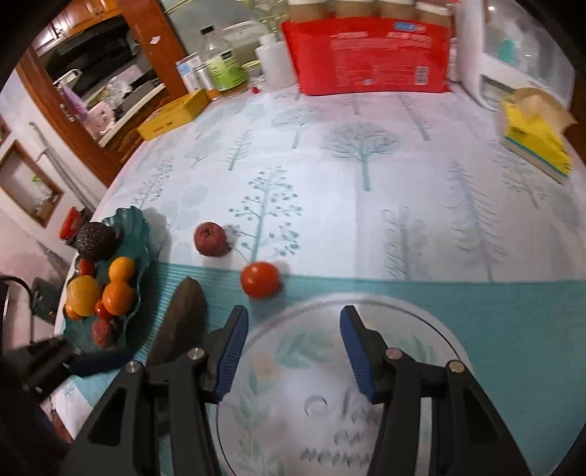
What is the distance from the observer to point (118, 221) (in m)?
0.253

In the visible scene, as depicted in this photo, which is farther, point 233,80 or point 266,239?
point 233,80

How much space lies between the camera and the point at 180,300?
15.7 centimetres

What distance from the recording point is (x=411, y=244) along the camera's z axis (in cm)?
16.1

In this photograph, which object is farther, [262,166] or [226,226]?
[262,166]

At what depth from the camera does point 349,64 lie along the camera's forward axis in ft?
0.805

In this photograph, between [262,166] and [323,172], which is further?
[262,166]

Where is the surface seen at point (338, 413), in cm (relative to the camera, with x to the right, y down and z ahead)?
(2.9, 10.7, 11.8)

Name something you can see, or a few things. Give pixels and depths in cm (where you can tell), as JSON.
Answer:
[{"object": "dark red lychee", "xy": [210, 238], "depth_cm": 18.2}, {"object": "red package", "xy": [370, 55]}, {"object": "yellow box", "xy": [172, 115], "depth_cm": 37.8}, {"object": "round printed mat", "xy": [421, 337], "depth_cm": 12.8}, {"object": "tissue pack", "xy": [535, 146]}, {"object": "red tomato", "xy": [260, 280], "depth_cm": 15.5}]

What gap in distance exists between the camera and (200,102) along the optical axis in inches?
15.93

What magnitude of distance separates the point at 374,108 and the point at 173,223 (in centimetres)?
31.5

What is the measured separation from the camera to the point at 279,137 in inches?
10.58

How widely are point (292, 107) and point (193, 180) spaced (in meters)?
0.195

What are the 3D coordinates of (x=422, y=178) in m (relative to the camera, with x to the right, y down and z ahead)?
(0.127, -0.073, 0.187)

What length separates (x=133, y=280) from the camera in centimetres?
20.5

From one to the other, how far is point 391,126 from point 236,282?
26.0 centimetres

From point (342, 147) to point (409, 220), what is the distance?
118mm

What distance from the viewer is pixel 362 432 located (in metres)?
0.108
